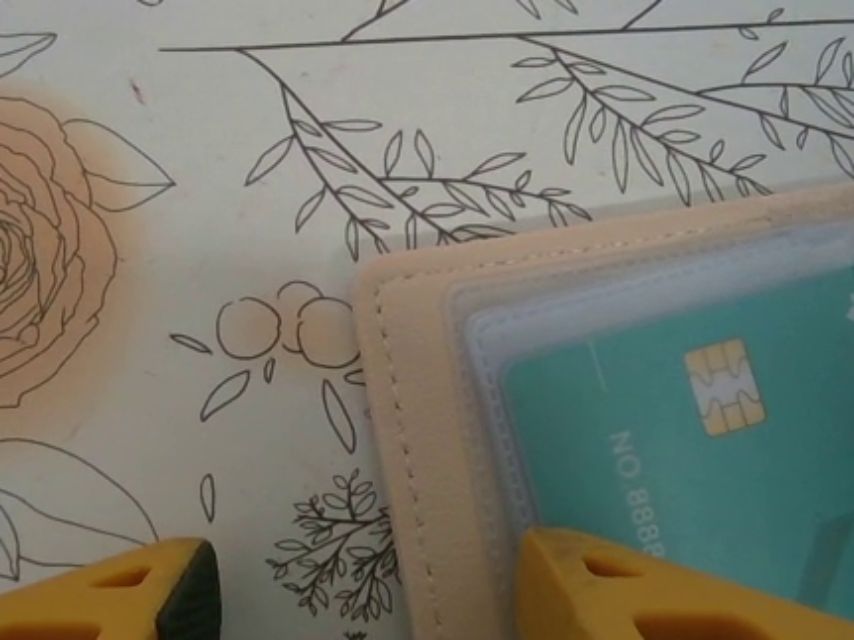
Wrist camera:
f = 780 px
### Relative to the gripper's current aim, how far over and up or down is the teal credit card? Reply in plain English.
4.9 centimeters to the right and 1.0 centimeters up to line up with the teal credit card.

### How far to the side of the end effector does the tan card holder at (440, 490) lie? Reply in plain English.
It comes to 1.0 centimeters to the right.

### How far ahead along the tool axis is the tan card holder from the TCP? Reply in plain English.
1.0 centimeters from the fingertips.

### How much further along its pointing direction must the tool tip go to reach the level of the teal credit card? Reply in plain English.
1.3 centimeters or so.

